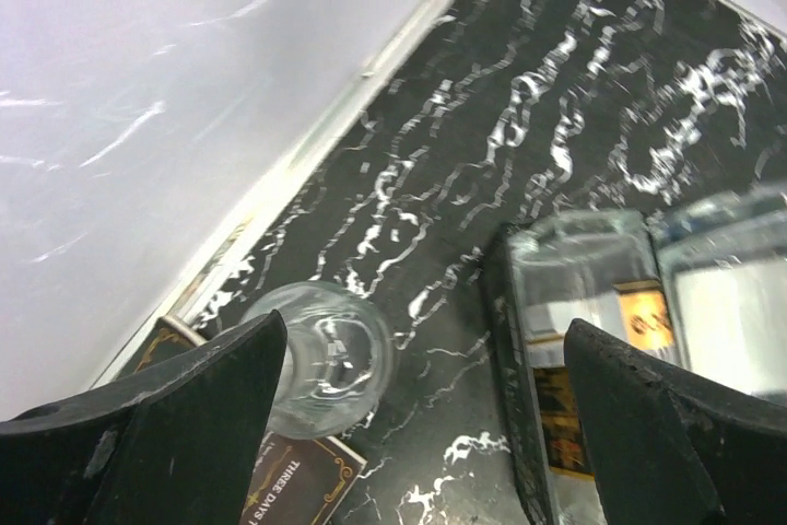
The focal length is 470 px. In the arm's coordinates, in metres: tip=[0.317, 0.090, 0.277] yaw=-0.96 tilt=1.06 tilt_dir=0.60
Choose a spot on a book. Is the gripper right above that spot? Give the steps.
Book: pixel (306, 470)
Going straight down, the gripper lands at: (419, 342)
Error right in the image ~ -0.090 m
Error up in the image ~ -0.103 m
Image right, in the arm's axes = (cos(yaw), sin(yaw)) = (cos(-0.96), sin(-0.96)) = (0.574, -0.819)
Image up, in the arm's axes = (-sin(yaw), cos(yaw)) = (0.819, 0.574)
Move = error right * image right + error up * image up = -0.090 * (0.574, -0.819) + (-0.103) * (0.819, 0.574) = (-0.136, 0.015) m
Target = tip + move = (0.317, 0.090) + (-0.136, 0.015) = (0.181, 0.105) m
Distance to move = sqrt((-0.136)**2 + 0.015**2) = 0.137 m
Lined up (within 0.02 m)? 0.137 >= 0.02, so no
